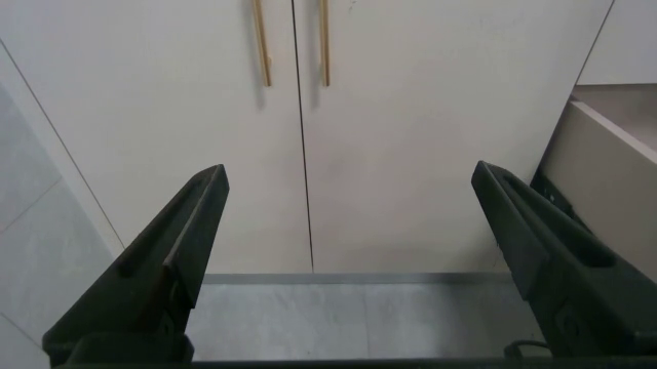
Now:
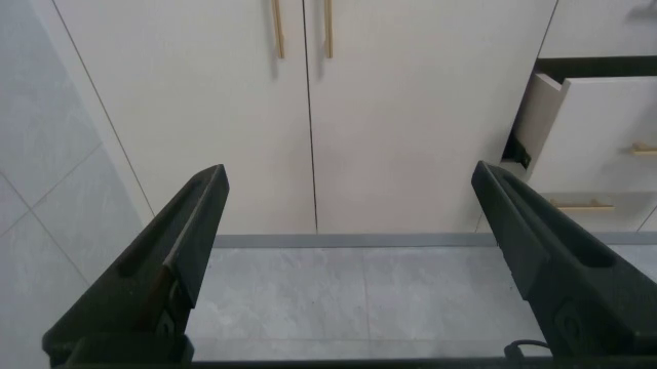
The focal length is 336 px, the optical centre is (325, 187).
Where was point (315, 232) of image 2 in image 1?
[311, 270]
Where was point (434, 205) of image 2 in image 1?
[447, 244]
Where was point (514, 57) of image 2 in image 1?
[549, 84]
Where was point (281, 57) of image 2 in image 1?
[268, 85]
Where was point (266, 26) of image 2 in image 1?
[249, 47]
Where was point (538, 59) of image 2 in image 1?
[577, 86]
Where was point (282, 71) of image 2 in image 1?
[270, 99]
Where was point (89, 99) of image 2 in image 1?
[42, 131]
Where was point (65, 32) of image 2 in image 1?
[3, 53]
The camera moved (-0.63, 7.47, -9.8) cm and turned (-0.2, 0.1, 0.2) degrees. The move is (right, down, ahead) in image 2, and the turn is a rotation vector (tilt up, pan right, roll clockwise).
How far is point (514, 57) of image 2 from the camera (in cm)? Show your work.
In image 1: (549, 84)
Lens distortion: small
Corrected for the turn = (549, 84) rotated by (0.2, -0.1, -0.2) degrees = (548, 82)
Parallax in x = 548 − 514 = 34 px
Pixels from centre = 548 − 325 = 223 px
Depth = (focal length × move right − pixels from centre × move ahead) / parallax = (336 × (-0.63) − 223 × (-9.8)) / 34 = (-211.68 − (-2185.4)) / 34 = 1973.72 / 34 = 58.1 cm
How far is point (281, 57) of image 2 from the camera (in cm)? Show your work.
In image 1: (268, 85)
Lens distortion: small
Corrected for the turn = (268, 85) rotated by (0.2, -0.1, -0.2) degrees = (267, 84)
Parallax in y = 84 − 57 = 27 px
Pixels from centre = 84 − 187 = -103 px
Depth = (focal length × move down − pixels from centre × move ahead) / parallax = (336 × 7.47 − (-103) × (-9.8)) / 27 = (2509.92 − 1009.4) / 27 = 1500.52 / 27 = 55.6 cm
